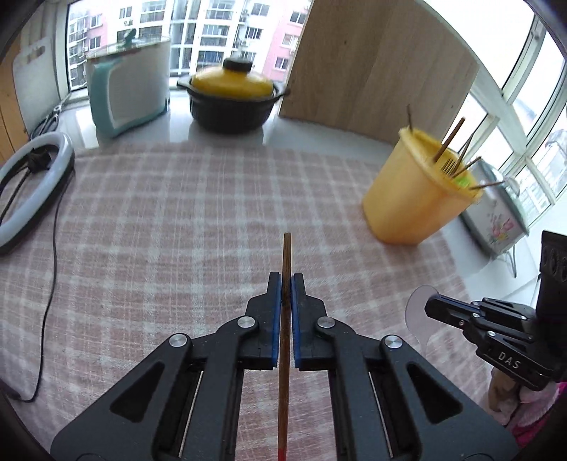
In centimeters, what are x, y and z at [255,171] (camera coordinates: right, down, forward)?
(-4.1, -7.5, 30.6)

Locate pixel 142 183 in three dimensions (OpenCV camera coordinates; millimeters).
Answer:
(-185, -53, 240)

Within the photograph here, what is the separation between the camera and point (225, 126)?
327mm

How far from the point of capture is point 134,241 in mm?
196

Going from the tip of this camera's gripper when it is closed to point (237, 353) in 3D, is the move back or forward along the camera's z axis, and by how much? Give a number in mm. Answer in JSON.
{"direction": "back", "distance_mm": 69}

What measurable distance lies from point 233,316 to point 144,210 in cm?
16.0

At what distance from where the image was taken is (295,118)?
444 mm

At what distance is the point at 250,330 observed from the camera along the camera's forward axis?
0.239 feet

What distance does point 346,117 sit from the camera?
460mm

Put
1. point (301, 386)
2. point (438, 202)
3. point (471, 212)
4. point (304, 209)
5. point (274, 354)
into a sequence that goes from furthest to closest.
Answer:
point (471, 212)
point (304, 209)
point (438, 202)
point (301, 386)
point (274, 354)

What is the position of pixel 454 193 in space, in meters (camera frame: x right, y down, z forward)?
(0.191, -0.034, 0.188)

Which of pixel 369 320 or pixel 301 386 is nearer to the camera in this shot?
pixel 301 386

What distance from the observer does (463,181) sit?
0.249 metres

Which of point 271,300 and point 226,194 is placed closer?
point 271,300

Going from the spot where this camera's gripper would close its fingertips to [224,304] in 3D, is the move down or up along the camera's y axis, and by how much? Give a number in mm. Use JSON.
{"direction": "down", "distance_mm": 42}

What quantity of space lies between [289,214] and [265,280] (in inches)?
3.78

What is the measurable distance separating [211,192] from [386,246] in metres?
0.254

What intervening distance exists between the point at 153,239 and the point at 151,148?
0.164 metres

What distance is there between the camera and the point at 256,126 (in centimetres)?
36.0

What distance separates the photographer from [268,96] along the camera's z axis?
1.029ft

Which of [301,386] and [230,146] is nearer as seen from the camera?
[301,386]

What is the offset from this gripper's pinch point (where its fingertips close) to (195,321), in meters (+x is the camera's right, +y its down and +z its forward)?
(-0.081, 0.055, 0.043)

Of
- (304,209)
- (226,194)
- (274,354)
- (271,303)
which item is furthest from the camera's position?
(304,209)

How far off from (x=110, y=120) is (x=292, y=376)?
0.410 meters

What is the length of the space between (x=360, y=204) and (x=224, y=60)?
325 millimetres

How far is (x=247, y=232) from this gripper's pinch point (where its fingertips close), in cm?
12.5

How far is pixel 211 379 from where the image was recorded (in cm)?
4.8
